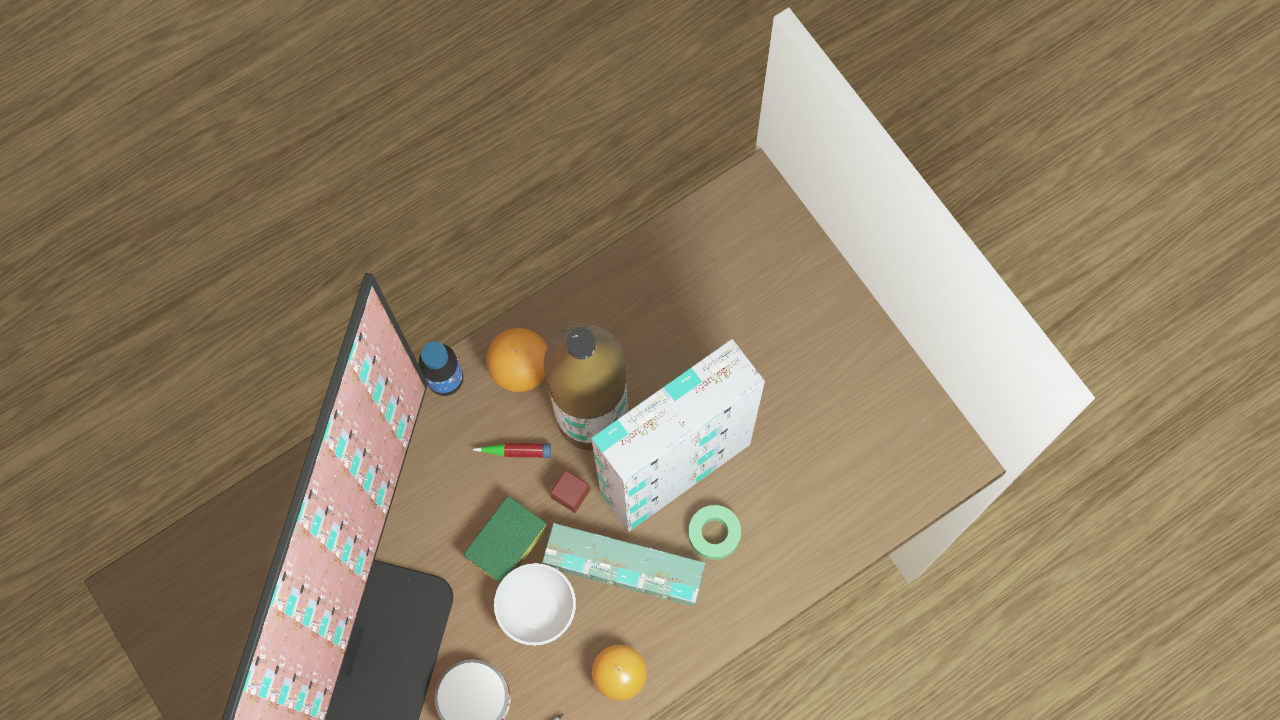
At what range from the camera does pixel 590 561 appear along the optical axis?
192.5 centimetres

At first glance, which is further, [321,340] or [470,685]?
[321,340]

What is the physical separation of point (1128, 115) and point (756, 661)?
1219 mm

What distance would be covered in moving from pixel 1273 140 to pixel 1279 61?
0.162 metres

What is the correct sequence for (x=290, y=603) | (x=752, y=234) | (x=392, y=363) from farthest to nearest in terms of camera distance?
(x=752, y=234)
(x=392, y=363)
(x=290, y=603)

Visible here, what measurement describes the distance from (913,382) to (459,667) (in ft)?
2.118

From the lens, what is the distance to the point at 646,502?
188.2 centimetres

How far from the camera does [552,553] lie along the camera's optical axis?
192.8 centimetres

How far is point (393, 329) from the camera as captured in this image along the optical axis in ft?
5.486

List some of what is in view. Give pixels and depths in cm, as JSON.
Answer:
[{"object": "box", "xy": [678, 435], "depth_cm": 170.6}, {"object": "bottle", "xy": [441, 368], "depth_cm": 194.0}]

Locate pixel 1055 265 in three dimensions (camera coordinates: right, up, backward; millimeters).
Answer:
(746, 170, -2959)

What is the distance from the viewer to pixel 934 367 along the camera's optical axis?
200.3 centimetres

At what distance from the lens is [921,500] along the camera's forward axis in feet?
6.495

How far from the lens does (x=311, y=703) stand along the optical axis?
1.713 meters

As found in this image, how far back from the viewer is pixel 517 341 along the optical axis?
1968 millimetres

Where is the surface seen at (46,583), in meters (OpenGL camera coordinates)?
(-1.015, -0.382, -2.818)

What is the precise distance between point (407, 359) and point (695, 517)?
0.413 m

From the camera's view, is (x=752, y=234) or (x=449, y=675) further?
(x=752, y=234)
